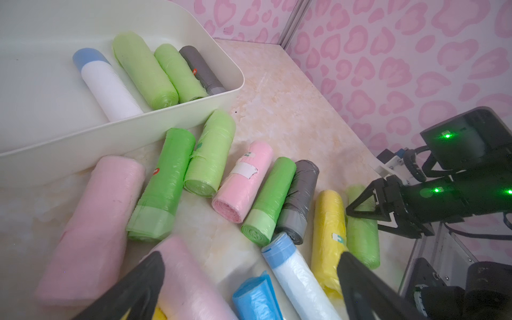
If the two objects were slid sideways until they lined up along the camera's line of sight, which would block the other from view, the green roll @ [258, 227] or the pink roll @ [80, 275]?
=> the pink roll
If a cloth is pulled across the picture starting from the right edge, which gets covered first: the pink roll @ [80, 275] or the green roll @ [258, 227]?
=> the green roll
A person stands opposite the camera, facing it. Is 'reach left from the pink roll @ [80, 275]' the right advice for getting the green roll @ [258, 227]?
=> yes
